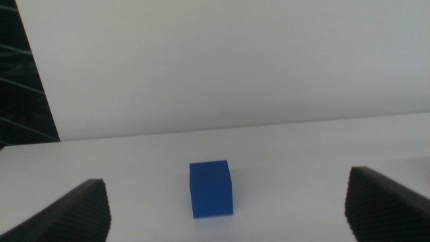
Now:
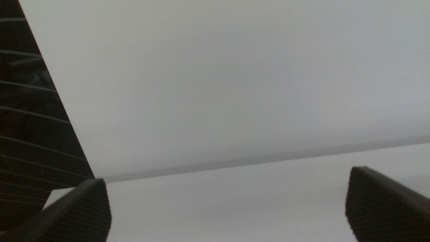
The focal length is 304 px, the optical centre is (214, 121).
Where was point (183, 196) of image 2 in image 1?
[162, 153]
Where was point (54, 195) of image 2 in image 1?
[6, 149]
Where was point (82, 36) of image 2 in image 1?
out of view
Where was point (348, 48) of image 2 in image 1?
out of view
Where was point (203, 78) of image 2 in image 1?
[194, 17]
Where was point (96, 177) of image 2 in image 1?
[62, 140]
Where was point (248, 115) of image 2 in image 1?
[244, 69]
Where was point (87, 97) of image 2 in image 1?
[57, 31]
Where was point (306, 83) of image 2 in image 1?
[311, 33]
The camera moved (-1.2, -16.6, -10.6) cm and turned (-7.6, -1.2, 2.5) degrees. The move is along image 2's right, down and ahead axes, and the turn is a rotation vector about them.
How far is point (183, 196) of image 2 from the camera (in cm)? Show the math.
In image 1: (162, 153)
Lens distortion: small
Without the rotation = (162, 153) rotated by (7.6, 1.2, -2.5) degrees = (169, 115)
Disparity in y = 115 - 196 = -81 px
Pixels from centre = 115 - 121 = -6 px
Depth = (focal length * move down - pixels from centre * move ahead) / disparity = (304 * (-16.6) - (-6) * (-10.6)) / (-81) = (-5046.4 - 63.6) / (-81) = -5110 / (-81) = 63.1 cm
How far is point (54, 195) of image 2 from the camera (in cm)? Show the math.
In image 1: (6, 149)
Lens distortion: small
Without the rotation = (6, 149) rotated by (7.6, 1.2, -2.5) degrees = (17, 117)
Disparity in y = 117 - 195 = -78 px
Pixels from centre = 117 - 121 = -4 px
Depth = (focal length * move down - pixels from centre * move ahead) / disparity = (304 * (-16.6) - (-4) * (-10.6)) / (-78) = (-5046.4 - 42.4) / (-78) = -5088.8 / (-78) = 65.2 cm
